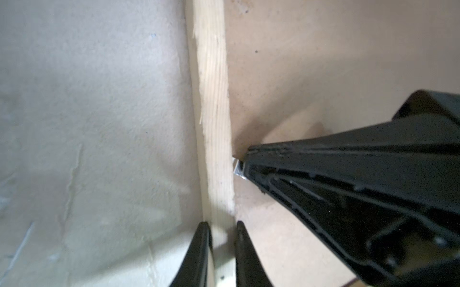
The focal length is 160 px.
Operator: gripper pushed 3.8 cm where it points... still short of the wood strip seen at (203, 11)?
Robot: no
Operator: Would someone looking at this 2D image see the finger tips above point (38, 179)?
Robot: no
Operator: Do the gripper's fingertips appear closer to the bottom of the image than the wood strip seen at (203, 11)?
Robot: yes
